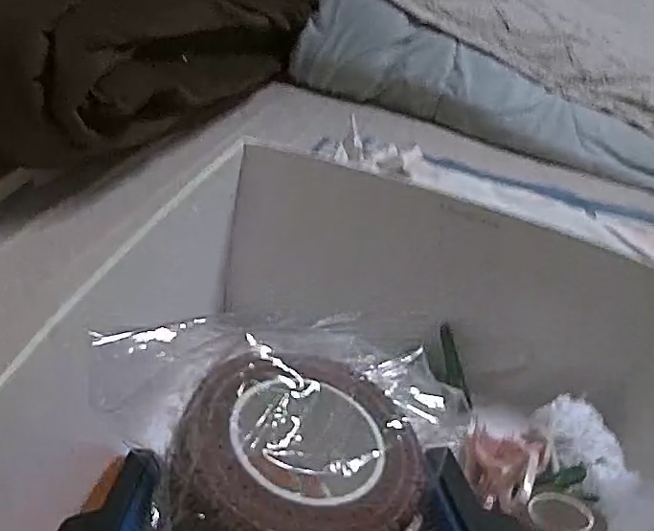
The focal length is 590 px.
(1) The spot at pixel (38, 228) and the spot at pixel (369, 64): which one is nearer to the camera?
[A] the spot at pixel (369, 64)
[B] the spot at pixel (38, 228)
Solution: B
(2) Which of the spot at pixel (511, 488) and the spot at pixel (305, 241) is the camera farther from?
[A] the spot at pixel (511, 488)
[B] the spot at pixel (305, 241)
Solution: B
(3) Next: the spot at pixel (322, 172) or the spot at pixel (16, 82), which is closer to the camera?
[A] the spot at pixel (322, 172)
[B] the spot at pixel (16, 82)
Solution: A
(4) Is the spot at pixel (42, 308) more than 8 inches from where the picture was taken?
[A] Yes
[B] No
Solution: A
